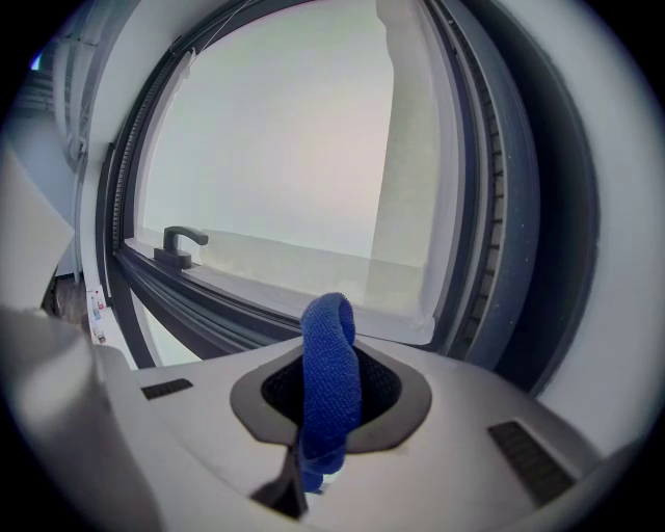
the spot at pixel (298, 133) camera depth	146 mm
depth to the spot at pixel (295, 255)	169 mm
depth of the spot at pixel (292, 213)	163 mm
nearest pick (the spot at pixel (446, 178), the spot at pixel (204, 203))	the spot at pixel (446, 178)
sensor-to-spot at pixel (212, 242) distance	199 mm
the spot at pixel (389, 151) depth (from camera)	128 mm
